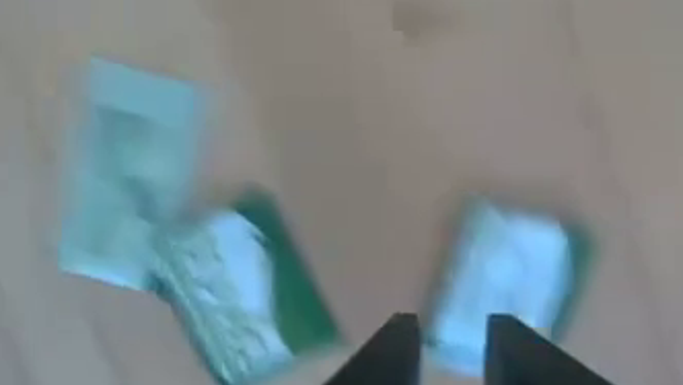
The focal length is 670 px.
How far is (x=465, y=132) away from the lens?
19.5 cm

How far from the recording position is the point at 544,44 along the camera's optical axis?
191mm

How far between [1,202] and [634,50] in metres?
0.192

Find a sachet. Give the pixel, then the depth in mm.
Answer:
(500, 287), 198 mm

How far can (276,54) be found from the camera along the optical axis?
0.645 feet

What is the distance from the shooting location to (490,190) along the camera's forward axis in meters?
0.196

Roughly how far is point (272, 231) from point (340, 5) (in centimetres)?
6.8

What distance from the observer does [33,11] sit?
7.88 inches

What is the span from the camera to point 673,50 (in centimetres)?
18.9

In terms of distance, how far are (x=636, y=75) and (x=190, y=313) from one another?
150 millimetres

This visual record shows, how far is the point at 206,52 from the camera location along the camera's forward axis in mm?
198

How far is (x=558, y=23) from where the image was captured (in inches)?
7.49

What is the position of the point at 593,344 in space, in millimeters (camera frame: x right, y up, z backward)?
(78, -47, -198)

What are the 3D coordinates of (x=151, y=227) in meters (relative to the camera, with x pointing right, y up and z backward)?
(-0.056, -0.011, -0.203)

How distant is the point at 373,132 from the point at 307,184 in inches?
0.97
